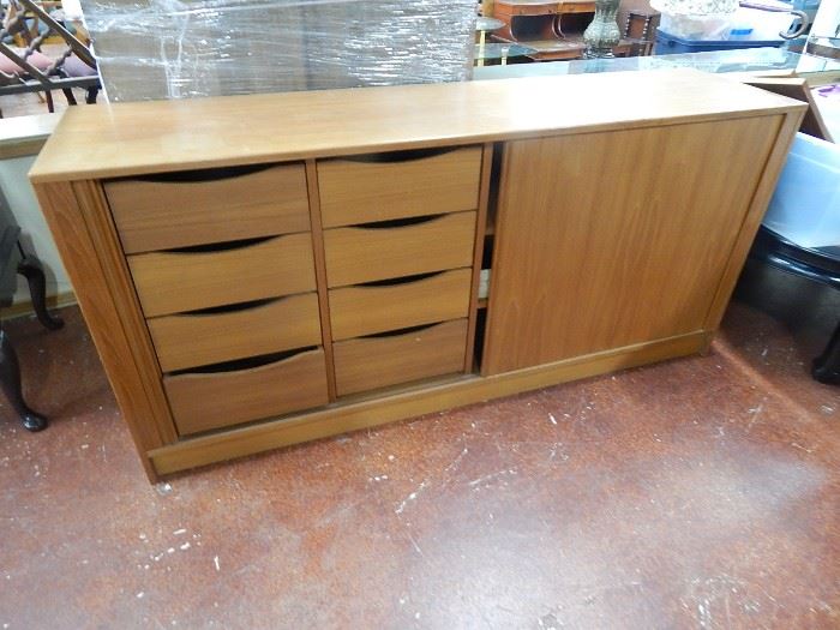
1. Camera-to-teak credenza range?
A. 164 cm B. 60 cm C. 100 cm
A
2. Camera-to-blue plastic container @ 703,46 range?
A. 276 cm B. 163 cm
A
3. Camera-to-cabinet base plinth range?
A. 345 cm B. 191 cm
B
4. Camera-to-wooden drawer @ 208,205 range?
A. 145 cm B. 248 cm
A
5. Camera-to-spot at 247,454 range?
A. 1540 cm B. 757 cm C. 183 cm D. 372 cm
C
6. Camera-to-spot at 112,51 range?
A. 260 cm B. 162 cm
B
